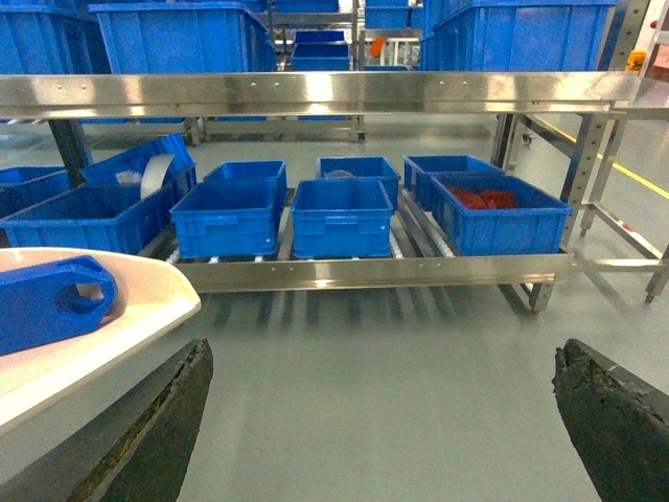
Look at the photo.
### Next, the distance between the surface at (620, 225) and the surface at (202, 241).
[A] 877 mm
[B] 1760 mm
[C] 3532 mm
[B]

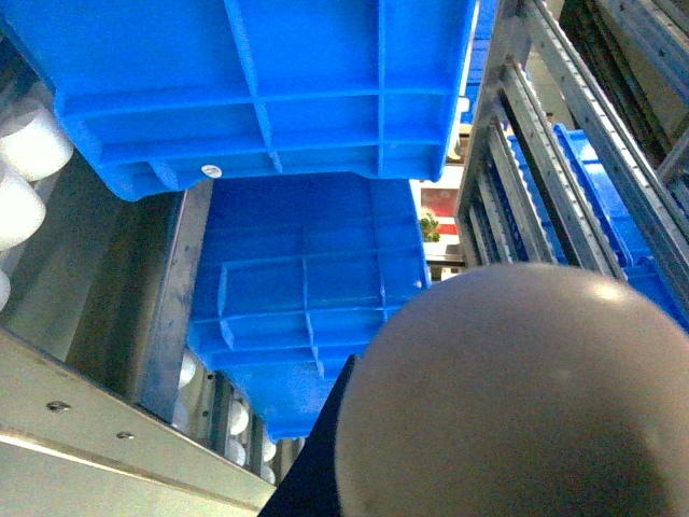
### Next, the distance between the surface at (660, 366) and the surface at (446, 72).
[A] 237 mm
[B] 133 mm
[B]

